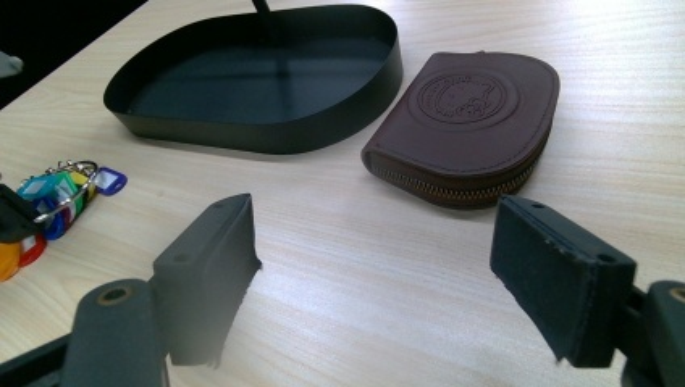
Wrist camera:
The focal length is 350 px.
camera-to-spot at (643, 205) distance (cm)	16
black tray in frame	yes
